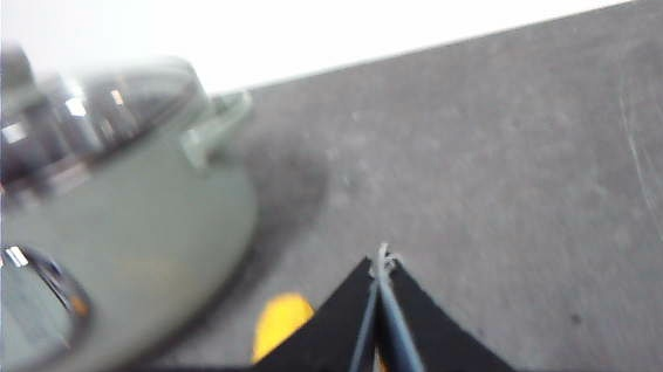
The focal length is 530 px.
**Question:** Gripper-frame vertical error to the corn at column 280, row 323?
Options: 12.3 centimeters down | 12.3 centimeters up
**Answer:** 12.3 centimeters down

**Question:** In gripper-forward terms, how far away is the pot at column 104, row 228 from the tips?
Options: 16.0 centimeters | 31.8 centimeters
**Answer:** 16.0 centimeters

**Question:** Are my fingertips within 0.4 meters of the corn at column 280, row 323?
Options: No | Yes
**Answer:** Yes

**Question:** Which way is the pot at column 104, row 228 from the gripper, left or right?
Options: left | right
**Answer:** left

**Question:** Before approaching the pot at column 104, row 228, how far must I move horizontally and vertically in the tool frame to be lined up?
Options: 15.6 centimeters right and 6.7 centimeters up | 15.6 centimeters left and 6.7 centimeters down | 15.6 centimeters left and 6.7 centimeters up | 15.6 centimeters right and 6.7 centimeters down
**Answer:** 15.6 centimeters left and 6.7 centimeters down

